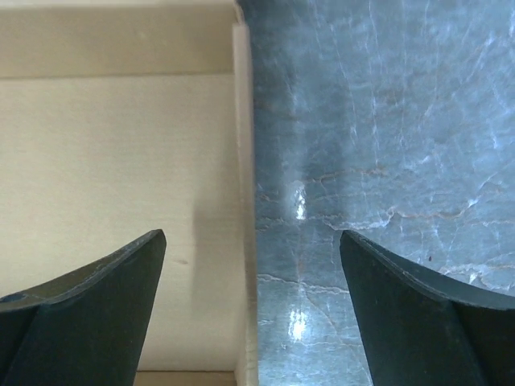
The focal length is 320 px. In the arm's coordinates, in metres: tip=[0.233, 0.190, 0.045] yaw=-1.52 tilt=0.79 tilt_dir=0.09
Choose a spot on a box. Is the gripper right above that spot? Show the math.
Box: at (125, 98)
Going straight down, the gripper lands at: (254, 224)
Error right in the picture ≈ -0.072 m
Error up in the picture ≈ 0.072 m
Picture right, in the arm's axes = (cos(yaw), sin(yaw)) = (cos(-1.52), sin(-1.52)) = (0.051, -0.999)
Picture up, in the arm's axes = (-sin(yaw), cos(yaw)) = (0.999, 0.051)
Move = error right × picture right + error up × picture up = -0.072 × (0.051, -0.999) + 0.072 × (0.999, 0.051) = (0.068, 0.076) m
New position = tip + move = (0.233, 0.190) + (0.068, 0.076) = (0.301, 0.266) m
Length of the move = √(0.068² + 0.076²) = 0.102 m
Lined up (within 0.02 m)? 0.102 ≥ 0.02, so no
